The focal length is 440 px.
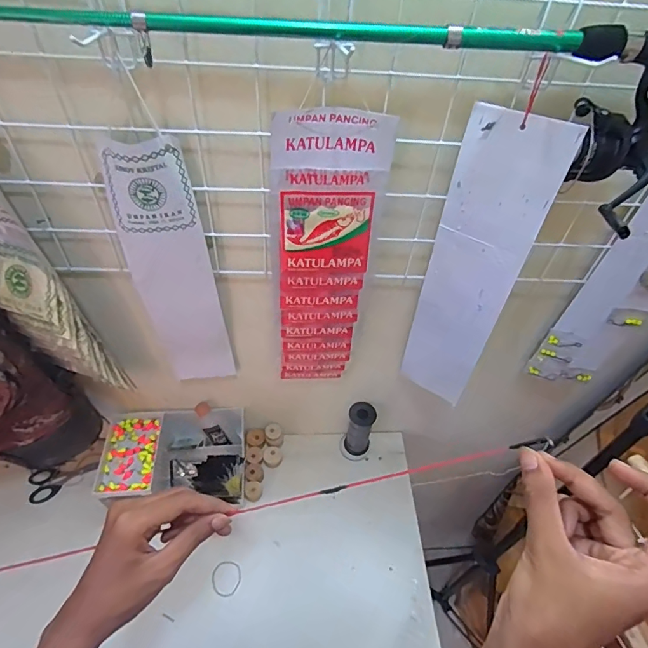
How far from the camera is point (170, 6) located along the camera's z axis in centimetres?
35.3

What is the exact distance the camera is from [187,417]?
776 mm

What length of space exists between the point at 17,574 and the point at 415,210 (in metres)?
0.799

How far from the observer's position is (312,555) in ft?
2.399

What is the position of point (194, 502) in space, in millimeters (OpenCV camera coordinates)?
(-106, 145, 359)

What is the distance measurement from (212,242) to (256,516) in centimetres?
47.8

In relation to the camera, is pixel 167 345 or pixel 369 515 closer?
pixel 167 345

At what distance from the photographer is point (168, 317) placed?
0.604 m

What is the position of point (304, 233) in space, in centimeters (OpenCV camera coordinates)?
(-2.1, -9.9, 48.3)

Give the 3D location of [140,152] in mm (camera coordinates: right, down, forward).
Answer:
(-171, -160, 411)

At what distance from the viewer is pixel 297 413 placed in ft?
2.713

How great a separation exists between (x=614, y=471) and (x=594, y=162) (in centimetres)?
28.4

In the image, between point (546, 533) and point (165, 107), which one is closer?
point (546, 533)

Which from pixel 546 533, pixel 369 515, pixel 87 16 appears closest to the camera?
pixel 546 533

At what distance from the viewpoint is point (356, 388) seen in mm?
781

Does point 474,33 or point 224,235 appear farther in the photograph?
point 224,235

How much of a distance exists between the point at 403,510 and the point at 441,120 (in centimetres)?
61.1

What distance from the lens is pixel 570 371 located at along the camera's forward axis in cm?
68.3

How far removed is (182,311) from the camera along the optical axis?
59.6 centimetres

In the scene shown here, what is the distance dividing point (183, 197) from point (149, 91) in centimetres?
10.0

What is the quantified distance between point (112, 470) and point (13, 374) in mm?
253

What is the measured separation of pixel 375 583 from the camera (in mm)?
706

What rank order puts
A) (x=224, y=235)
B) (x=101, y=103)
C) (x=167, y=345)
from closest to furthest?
(x=101, y=103), (x=224, y=235), (x=167, y=345)
